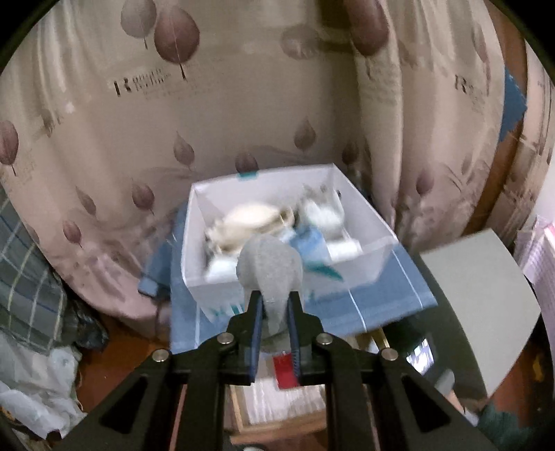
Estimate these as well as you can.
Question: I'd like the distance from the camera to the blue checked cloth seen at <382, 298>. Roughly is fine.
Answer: It's 32 cm away.

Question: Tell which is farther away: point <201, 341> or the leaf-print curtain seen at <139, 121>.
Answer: The leaf-print curtain seen at <139, 121> is further.

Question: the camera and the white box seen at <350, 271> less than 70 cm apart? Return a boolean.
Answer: true

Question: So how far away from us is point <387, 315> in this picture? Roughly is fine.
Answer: Roughly 29 cm from the viewpoint.

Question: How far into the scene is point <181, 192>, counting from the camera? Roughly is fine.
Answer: Somewhere near 53 cm.

